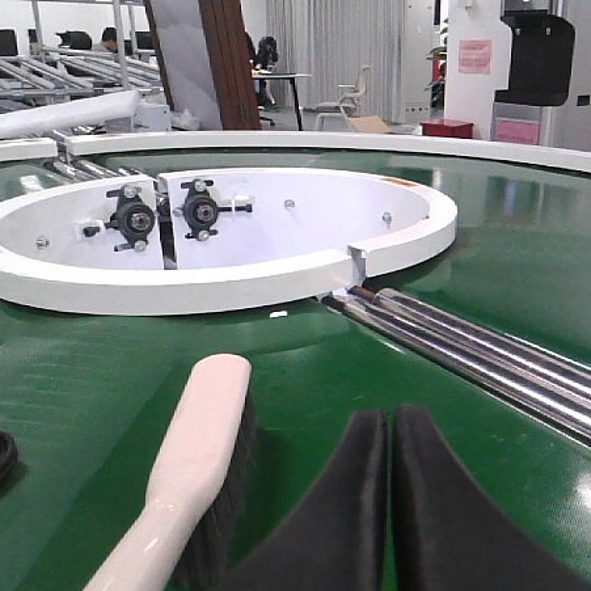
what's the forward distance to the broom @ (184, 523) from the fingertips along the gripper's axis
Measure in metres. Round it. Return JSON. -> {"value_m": 0.12}
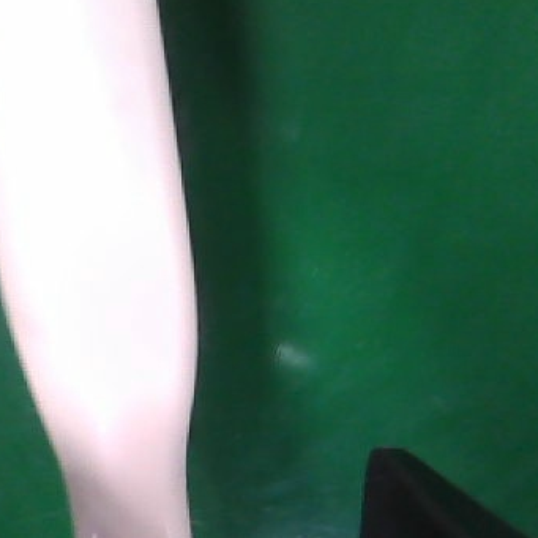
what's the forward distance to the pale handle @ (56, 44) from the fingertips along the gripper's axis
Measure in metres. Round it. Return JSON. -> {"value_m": 0.05}
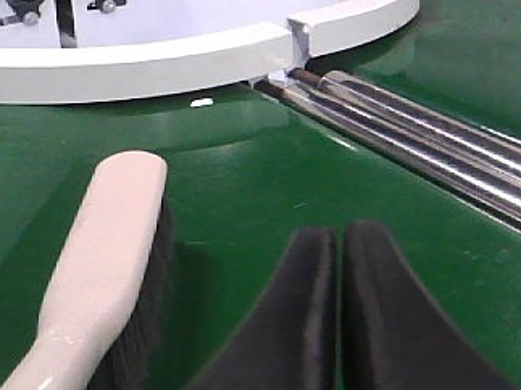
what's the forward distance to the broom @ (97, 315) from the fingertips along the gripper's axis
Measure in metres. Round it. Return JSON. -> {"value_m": 0.15}
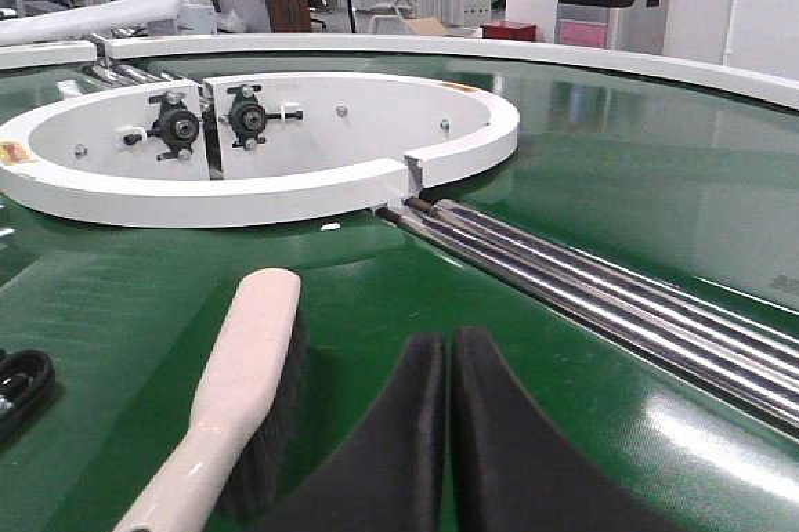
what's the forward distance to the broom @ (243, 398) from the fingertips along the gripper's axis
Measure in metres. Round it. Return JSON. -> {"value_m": 0.15}
